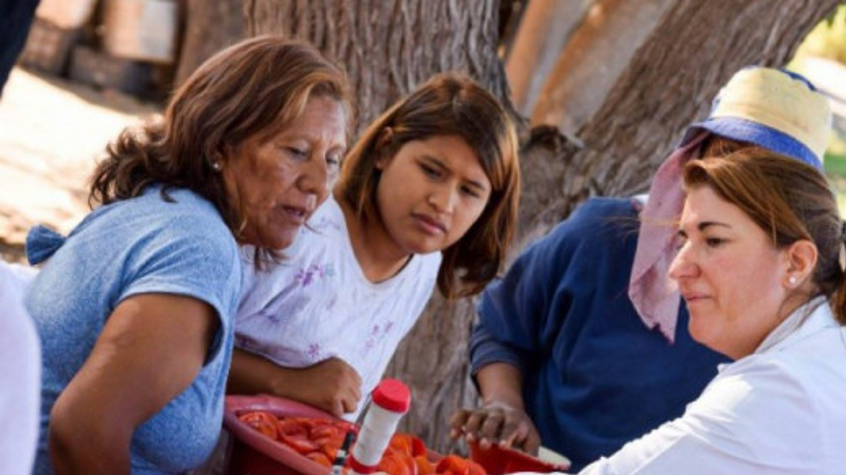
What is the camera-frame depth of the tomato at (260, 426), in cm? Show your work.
Opposite edges: (239, 419), (276, 427)
Real size parallel to the image plane ≈ 6.7 cm
Apparent size = √((276 - 239)² + (427 - 419)²) = 38 px
Focal length ≈ 1440 px
Distance from the camera = focal length × real size / apparent size = 1440 × 6.7 / 38 = 253.9 cm
